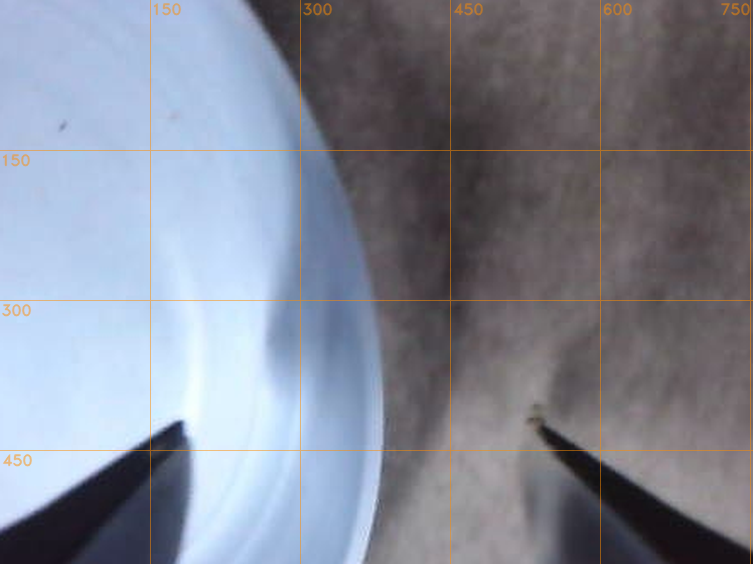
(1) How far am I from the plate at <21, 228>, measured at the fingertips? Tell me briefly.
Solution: That's about 0.082 meters.
